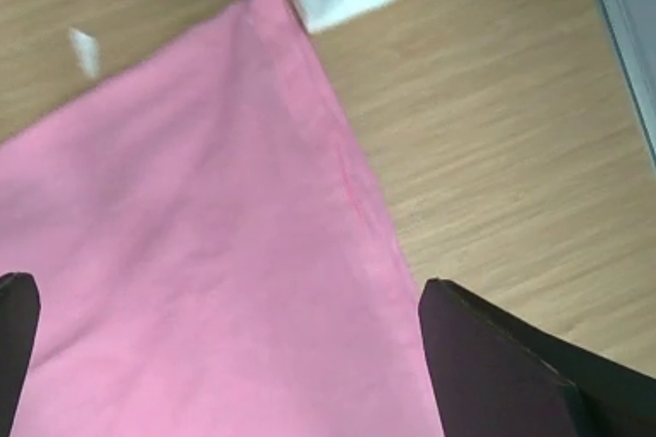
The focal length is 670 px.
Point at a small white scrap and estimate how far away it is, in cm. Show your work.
Position in the image: (84, 50)
Edges: (79, 29), (96, 77)
Size in the image = sqrt((96 - 79)^2 + (77 - 29)^2) = 51 px
True size: about 2.8 cm
Distance from the camera = focal length * true size / size in the image = 670 * 2.8 / 51 = 36.8 cm
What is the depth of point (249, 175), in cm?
38.2
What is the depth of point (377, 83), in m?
0.391
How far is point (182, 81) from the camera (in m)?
0.375
